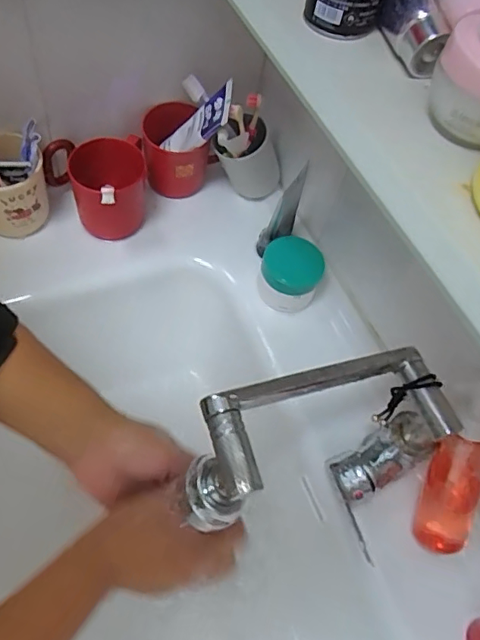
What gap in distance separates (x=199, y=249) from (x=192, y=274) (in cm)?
3.3

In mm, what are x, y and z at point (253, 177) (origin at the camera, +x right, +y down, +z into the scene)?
(17, -194, 676)

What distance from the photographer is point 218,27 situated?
0.528 m

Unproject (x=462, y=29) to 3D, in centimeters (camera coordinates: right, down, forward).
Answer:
(12.5, -16.5, 27.8)

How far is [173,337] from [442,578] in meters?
0.361

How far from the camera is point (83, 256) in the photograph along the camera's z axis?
625 mm

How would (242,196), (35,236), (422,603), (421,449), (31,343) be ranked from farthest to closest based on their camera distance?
(242,196) > (35,236) > (422,603) > (421,449) > (31,343)

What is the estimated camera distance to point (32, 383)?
39.1cm

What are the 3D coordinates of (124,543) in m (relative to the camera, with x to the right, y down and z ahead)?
(-0.084, 0.156, 0.399)

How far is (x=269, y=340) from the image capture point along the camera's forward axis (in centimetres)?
63.4

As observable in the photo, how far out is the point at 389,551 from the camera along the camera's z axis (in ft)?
1.847

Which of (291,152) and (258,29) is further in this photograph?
(291,152)

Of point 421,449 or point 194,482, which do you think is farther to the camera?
point 421,449

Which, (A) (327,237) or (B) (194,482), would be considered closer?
(B) (194,482)

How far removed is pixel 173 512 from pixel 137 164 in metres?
0.373

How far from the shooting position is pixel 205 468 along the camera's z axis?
39.9 cm

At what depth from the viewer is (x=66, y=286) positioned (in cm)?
61.7

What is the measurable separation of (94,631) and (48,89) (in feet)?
1.853

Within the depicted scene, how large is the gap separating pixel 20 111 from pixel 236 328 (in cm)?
35.5

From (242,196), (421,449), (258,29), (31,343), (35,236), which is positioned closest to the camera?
(258,29)

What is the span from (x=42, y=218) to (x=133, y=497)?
345mm

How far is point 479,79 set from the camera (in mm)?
268

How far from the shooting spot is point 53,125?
0.568 m
